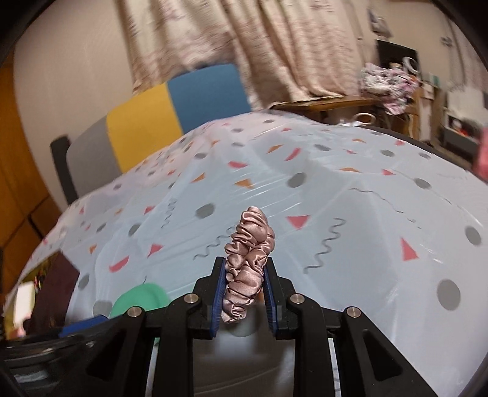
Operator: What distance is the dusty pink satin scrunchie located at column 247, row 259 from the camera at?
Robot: around 10.9 cm
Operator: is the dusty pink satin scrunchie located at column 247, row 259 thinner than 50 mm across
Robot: yes
